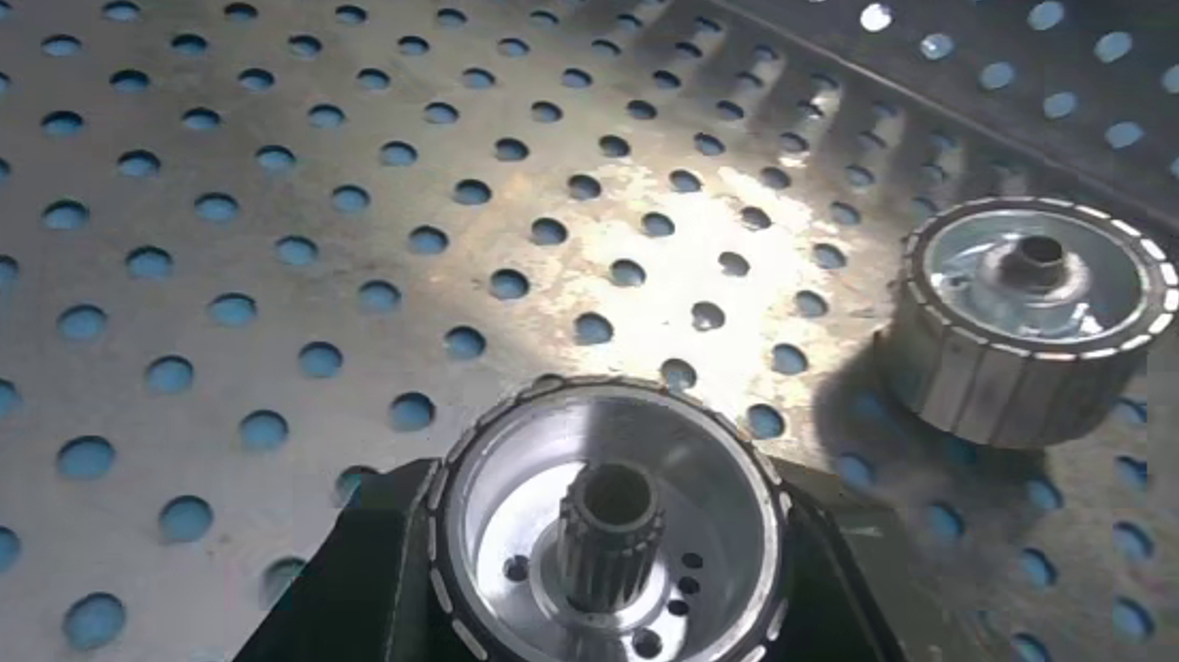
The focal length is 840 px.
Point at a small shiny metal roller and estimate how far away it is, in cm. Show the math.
Pixel: (611, 566)
Edge pixels: (458, 635), (770, 467)
Span in the image = √((770 − 458)² + (635 − 467)²) = 354 px
Physical span ≈ 3.9 cm
Distance from the camera = focal length × physical span ÷ span in the image = 840 × 3.9 ÷ 354 = 9.3 cm
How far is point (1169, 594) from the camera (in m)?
0.13
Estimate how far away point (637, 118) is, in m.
0.18
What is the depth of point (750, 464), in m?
0.09
